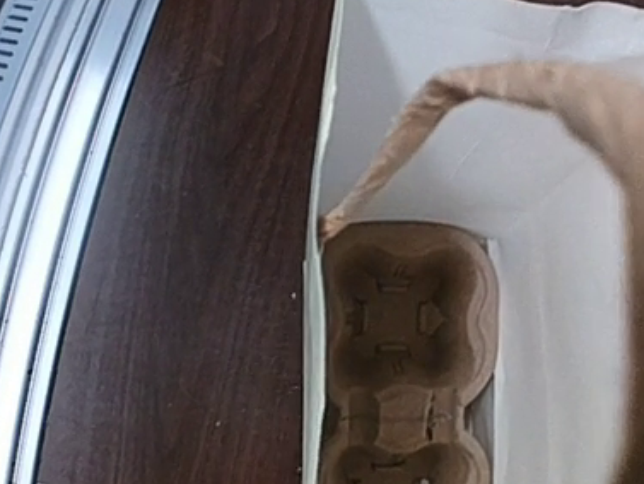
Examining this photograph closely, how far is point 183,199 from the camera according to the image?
411 mm

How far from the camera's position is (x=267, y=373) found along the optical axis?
0.403 m

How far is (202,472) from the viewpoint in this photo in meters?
0.378

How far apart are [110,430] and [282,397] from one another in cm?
12.4

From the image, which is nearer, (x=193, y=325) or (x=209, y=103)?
(x=193, y=325)

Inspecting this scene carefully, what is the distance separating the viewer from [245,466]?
38.7 centimetres

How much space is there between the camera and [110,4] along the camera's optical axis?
1.381 ft

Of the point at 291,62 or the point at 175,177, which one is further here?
the point at 291,62

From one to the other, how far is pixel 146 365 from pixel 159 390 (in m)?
0.020

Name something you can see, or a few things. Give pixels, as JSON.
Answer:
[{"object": "brown pulp tray", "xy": [407, 401]}]

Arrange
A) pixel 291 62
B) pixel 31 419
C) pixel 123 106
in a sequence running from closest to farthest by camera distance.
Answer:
pixel 31 419
pixel 123 106
pixel 291 62

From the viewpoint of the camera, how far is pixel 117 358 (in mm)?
378

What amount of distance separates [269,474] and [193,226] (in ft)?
0.609

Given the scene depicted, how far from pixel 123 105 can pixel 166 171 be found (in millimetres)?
63

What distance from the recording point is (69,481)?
35.2 centimetres

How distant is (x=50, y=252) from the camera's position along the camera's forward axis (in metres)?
0.378

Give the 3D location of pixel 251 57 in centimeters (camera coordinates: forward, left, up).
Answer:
(44.6, 5.5, 14.7)

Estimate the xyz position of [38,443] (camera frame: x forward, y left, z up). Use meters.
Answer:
(0.352, 0.195, -0.141)
